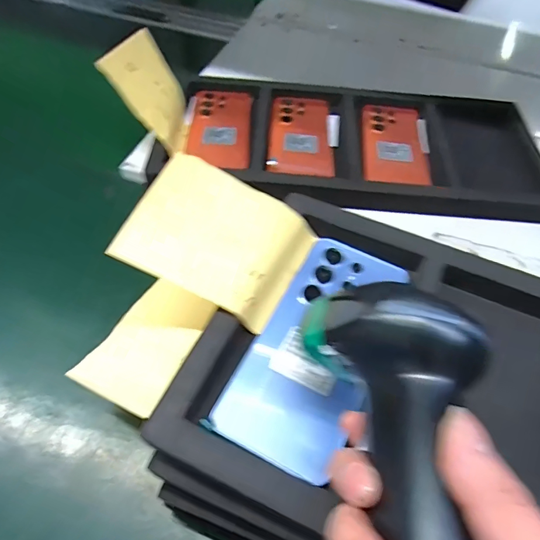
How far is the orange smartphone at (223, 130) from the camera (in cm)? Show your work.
Opposite edges: (219, 91), (220, 168)
Real size across the view ≈ 10.0 cm
Size in pixels = √((220 − 219)² + (168 − 91)²) = 77 px
Focal length ≈ 420 px
Depth = focal length × real size ÷ size in pixels = 420 × 10.0 ÷ 77 = 54.5 cm
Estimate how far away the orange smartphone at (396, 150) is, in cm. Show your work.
Opposite edges: (396, 107), (396, 183)
Real size across the view ≈ 10.1 cm
Size in pixels = 183 − 107 = 76 px
Depth = focal length × real size ÷ size in pixels = 420 × 10.1 ÷ 76 = 55.8 cm
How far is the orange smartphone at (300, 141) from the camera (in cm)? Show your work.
Opposite edges: (302, 97), (302, 175)
Real size across the view ≈ 10.2 cm
Size in pixels = 175 − 97 = 78 px
Depth = focal length × real size ÷ size in pixels = 420 × 10.2 ÷ 78 = 54.9 cm
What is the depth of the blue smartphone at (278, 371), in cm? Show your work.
Opposite edges: (368, 254), (263, 460)
Real size across the view ≈ 15.9 cm
Size in pixels = √((368 − 263)² + (460 − 254)²) = 231 px
Depth = focal length × real size ÷ size in pixels = 420 × 15.9 ÷ 231 = 28.9 cm
